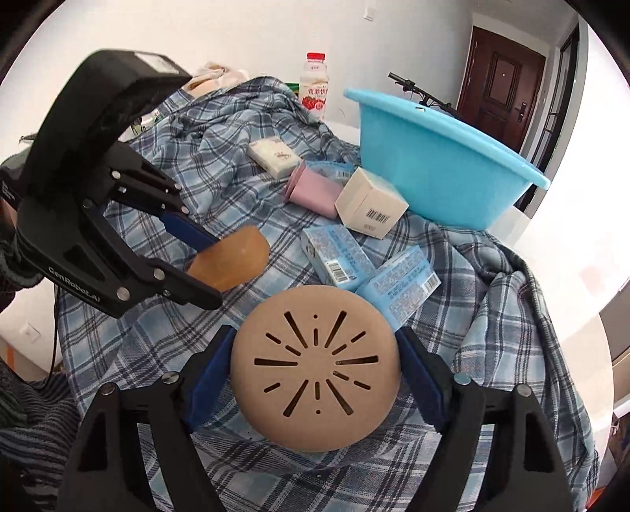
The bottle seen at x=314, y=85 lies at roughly 42 cm from the camera.
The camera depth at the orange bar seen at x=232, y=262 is 15 cm.
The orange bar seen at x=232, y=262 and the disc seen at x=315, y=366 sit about 8 cm from each other.
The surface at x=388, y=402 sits 9 cm from the camera.
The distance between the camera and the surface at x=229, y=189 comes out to 30 cm.
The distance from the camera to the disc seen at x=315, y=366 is 10 cm.
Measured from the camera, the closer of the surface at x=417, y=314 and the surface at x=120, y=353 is the surface at x=120, y=353.
